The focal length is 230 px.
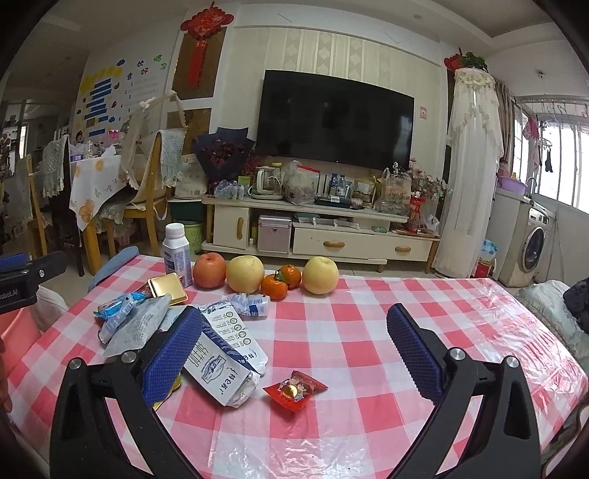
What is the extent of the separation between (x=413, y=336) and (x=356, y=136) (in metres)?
1.764

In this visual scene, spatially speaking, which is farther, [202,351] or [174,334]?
[202,351]

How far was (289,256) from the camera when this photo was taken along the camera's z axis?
1.554m

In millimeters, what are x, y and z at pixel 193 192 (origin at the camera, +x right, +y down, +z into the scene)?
(-755, -379, 1523)

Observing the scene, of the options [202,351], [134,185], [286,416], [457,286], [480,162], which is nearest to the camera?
[286,416]

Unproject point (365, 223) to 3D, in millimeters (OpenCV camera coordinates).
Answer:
(495, -150, 1571)

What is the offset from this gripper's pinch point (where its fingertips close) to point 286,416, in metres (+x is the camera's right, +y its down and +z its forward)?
(-0.012, 0.167, 0.081)

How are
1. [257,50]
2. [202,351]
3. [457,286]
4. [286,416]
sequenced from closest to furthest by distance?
[286,416] < [202,351] < [457,286] < [257,50]

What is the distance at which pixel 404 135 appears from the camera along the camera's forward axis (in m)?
1.551

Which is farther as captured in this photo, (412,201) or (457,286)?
(412,201)

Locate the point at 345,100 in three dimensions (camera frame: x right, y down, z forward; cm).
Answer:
(37.5, -110.3, 146.0)

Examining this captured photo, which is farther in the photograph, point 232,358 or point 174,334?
point 232,358

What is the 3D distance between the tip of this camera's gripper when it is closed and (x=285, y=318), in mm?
288

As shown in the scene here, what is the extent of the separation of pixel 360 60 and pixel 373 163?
0.934m

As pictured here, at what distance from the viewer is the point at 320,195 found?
5.542ft

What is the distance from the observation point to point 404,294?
1.665 feet

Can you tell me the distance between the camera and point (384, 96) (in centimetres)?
143.8

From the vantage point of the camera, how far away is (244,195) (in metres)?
1.477

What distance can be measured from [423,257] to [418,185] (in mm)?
592

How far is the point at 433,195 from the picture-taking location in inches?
62.56

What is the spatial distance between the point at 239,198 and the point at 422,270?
156.6cm

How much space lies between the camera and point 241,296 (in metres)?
0.406

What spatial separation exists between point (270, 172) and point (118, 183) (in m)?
1.079

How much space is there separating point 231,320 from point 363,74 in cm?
197.7

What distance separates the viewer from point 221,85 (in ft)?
4.661

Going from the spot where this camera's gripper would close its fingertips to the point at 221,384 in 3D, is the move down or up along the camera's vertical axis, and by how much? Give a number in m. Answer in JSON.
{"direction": "down", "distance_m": 0.119}

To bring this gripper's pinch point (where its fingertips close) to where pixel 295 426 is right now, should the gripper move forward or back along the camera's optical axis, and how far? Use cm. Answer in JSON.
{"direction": "forward", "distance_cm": 6.9}
